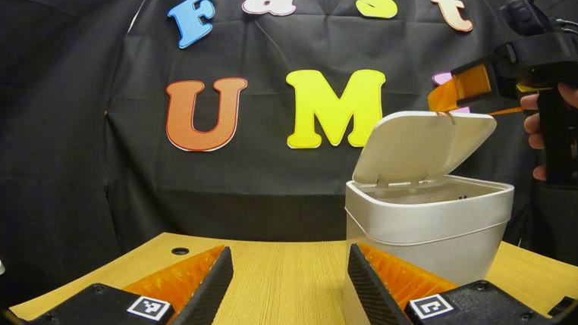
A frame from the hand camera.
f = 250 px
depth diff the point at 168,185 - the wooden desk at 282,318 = 15.8 inches
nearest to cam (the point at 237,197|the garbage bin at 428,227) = the garbage bin at 428,227
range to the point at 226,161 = 29.8 inches
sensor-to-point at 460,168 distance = 28.1 inches
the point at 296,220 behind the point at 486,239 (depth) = 21.9 inches
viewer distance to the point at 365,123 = 30.5 inches
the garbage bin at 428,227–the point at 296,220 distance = 22.6 inches
